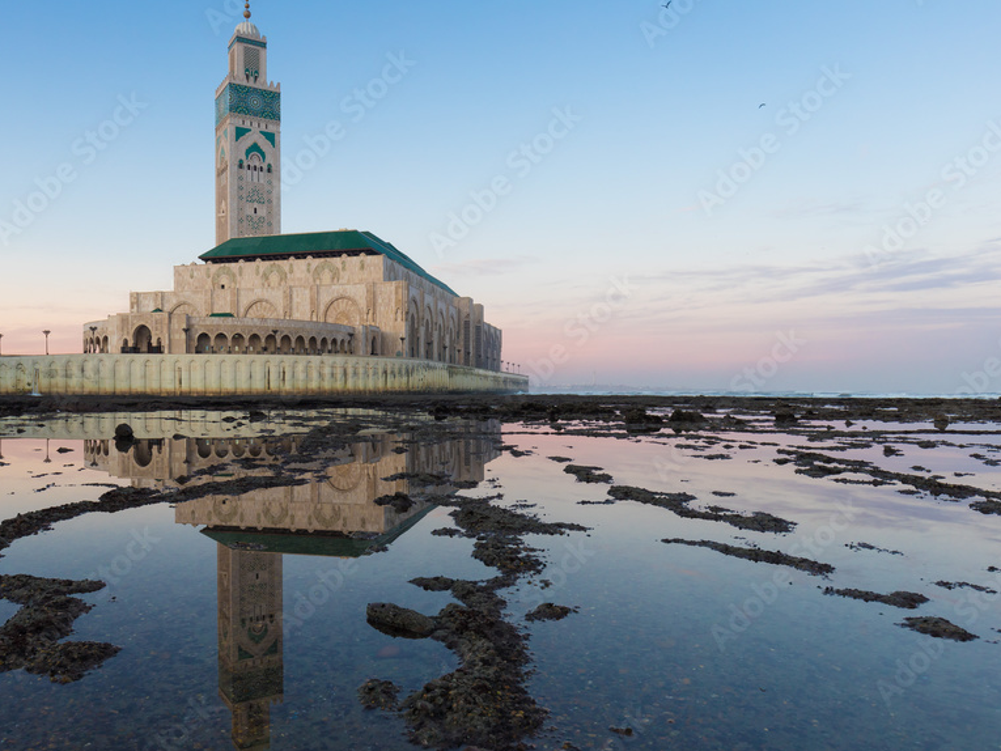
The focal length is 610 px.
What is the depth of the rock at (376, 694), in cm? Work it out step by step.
Edges: (357, 691), (400, 691)
Actual span ~ 25.2 cm
Span in the image = 400 - 357 = 43 px
Depth = focal length * actual span / span in the image = 610 * 25.2 / 43 = 357.5 cm
